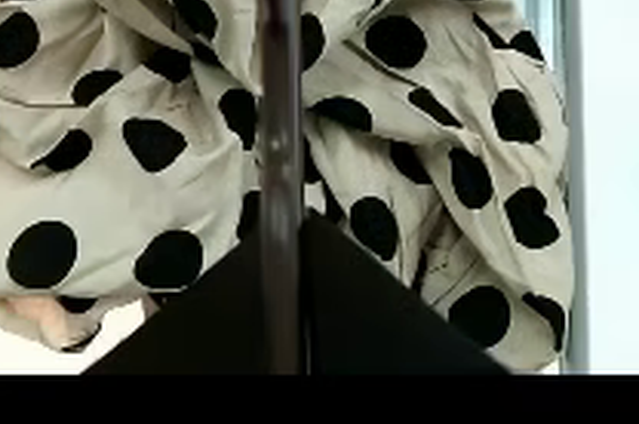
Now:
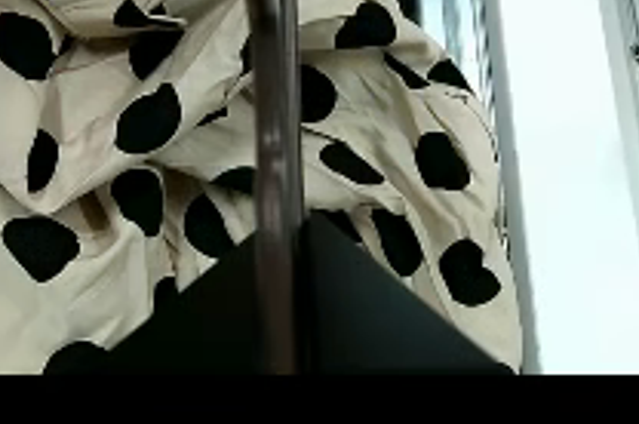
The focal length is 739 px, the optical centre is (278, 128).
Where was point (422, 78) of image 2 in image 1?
[505, 41]
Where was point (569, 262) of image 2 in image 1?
[630, 235]
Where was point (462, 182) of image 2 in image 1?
[533, 137]
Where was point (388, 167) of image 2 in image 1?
[466, 117]
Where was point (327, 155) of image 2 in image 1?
[414, 96]
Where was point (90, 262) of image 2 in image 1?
[195, 162]
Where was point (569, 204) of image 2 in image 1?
[634, 182]
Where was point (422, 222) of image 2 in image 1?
[493, 167]
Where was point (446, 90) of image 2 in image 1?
[525, 58]
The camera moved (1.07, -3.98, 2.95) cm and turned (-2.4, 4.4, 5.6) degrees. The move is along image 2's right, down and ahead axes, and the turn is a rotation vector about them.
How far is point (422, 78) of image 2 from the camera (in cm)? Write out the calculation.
In image 1: (505, 41)
Lens distortion: small
Without the rotation = (505, 41) rotated by (2.4, -4.4, -5.6) degrees = (435, -7)
Shift in y = -7 − 78 = -85 px
Pixels from centre = -7 − 128 = -135 px
Depth = (focal length × move down − pixels from centre × move ahead) / shift = (739 × (-3.98) − (-135) × 2.95) / (-85) = (-2941.22 − (-398.25)) / (-85) = -2542.97 / (-85) = 29.9 cm
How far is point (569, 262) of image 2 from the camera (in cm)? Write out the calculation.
In image 1: (630, 235)
Lens distortion: small
Without the rotation = (630, 235) rotated by (2.4, -4.4, -5.6) degrees = (568, 170)
Shift in y = 170 − 262 = -92 px
Pixels from centre = 170 − 128 = 42 px
Depth = (focal length × move down − pixels from centre × move ahead) / shift = (739 × (-3.98) − 42 × 2.95) / (-92) = (-2941.22 − 123.9) / (-92) = -3065.12 / (-92) = 33.3 cm
